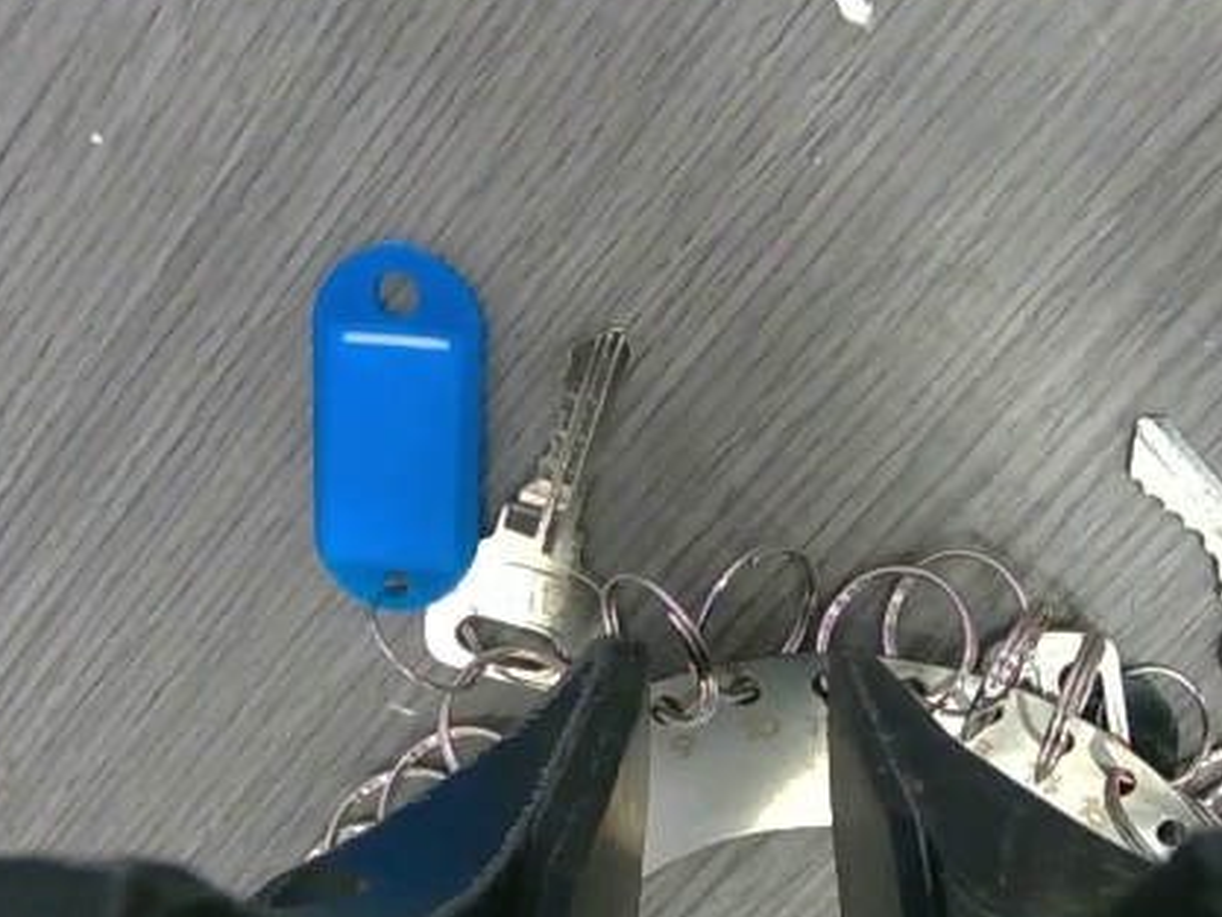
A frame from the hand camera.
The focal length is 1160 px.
Where would the blue-tagged key at pixel (397, 323) land, bottom or top, once the image is given a quarter-turn clockwise?
top
Pushing it toward the image centre, which direction does the blue-tagged key at pixel (397, 323) go: left or right?
right
